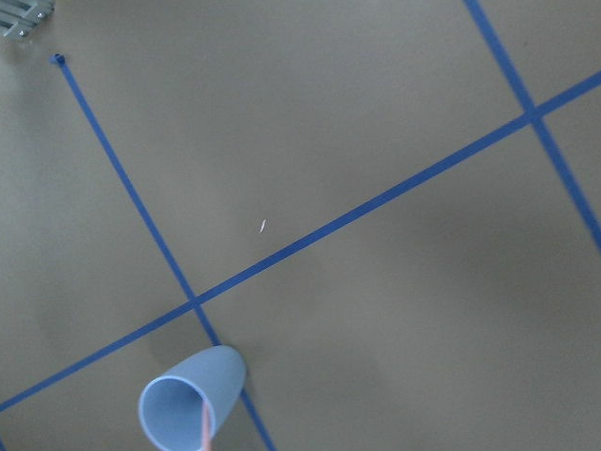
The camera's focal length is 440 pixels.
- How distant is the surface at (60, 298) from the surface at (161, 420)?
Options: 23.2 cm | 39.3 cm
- 23.2 cm
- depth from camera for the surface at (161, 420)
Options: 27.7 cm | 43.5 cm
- 43.5 cm
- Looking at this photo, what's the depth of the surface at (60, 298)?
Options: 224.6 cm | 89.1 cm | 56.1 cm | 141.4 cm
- 56.1 cm
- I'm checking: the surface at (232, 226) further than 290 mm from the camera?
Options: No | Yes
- Yes
